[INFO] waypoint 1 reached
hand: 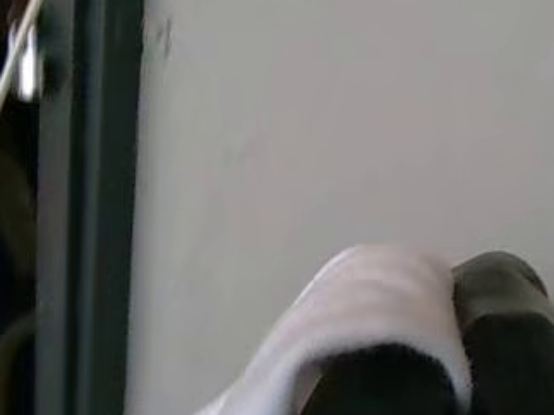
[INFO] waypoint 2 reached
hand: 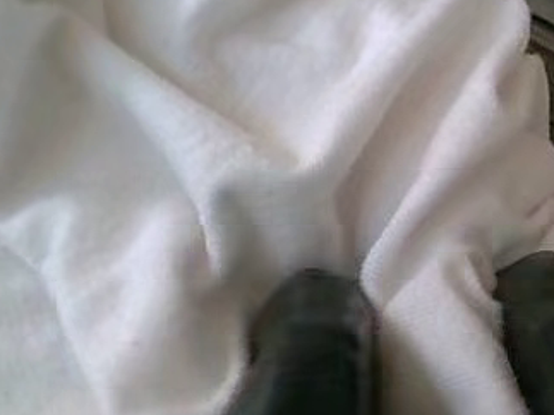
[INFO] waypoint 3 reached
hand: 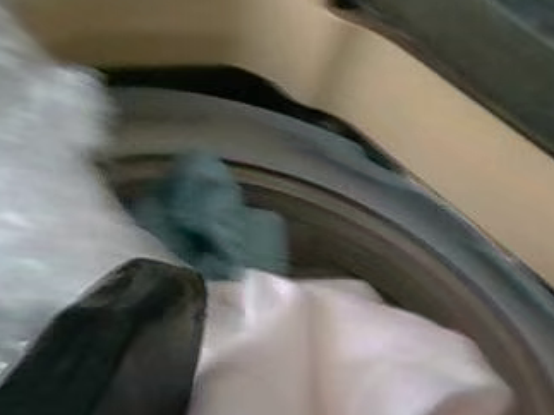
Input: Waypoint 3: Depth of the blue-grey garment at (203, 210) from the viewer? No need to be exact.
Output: 47 centimetres
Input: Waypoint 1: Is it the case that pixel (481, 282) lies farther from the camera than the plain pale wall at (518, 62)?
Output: No
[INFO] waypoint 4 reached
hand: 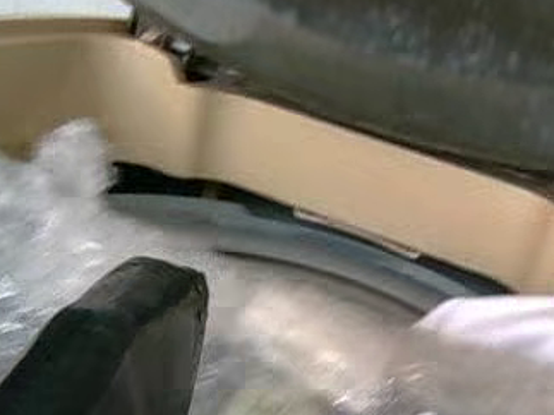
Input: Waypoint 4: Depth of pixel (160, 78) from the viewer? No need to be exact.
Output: 52 centimetres
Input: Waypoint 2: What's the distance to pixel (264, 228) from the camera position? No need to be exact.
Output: 9 centimetres
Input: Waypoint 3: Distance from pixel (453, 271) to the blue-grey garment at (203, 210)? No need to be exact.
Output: 17 centimetres
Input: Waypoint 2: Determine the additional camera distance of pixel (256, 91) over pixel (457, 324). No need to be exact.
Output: 3 centimetres
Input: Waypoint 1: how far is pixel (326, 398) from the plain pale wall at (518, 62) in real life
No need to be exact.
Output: 48 centimetres
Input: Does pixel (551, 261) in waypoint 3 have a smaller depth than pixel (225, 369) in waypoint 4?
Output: No
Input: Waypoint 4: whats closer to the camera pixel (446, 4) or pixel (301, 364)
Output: Pixel (301, 364)
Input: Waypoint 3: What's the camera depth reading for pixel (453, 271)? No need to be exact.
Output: 47 centimetres
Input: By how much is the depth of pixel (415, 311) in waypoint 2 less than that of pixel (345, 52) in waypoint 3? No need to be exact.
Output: 40 centimetres
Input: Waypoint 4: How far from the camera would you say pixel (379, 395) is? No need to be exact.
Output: 16 centimetres
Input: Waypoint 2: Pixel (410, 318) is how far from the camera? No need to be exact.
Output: 8 centimetres
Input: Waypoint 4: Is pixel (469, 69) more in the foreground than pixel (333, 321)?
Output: No
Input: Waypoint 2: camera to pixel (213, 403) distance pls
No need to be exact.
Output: 8 centimetres
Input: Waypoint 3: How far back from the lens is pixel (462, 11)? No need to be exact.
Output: 43 centimetres
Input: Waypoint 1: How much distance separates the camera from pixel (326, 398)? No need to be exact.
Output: 6 centimetres
